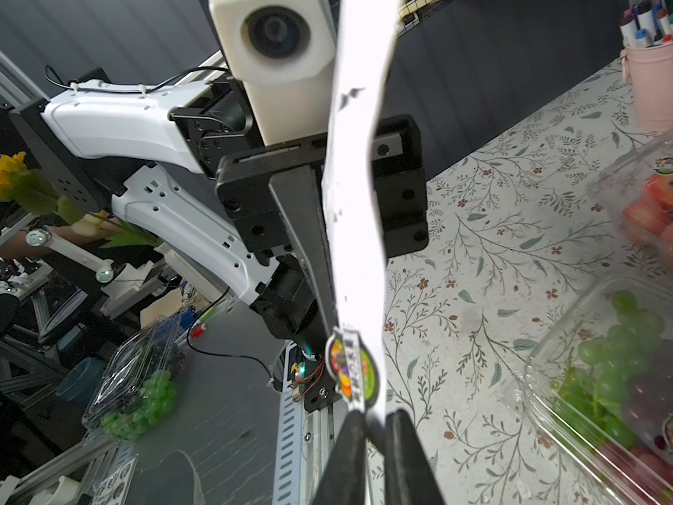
> Depth estimate for the spot at pixel 371,407, please.
0.085 m
> The spot at pixel 260,167 and the spot at pixel 362,466: which is further from the camera?
the spot at pixel 260,167
> For the log: distance between the spot at pixel 139,309 and the spot at pixel 260,167?
1.358 m
> How long would a straight line from the spot at pixel 233,163 to the spot at pixel 162,183 be?
0.308 m
> camera distance: the spot at pixel 233,163 less than the spot at pixel 139,309? (yes/no)
yes
> How far does the camera sit from the spot at pixel 663,341?
0.259 m
> depth of the spot at pixel 162,183
0.437 m
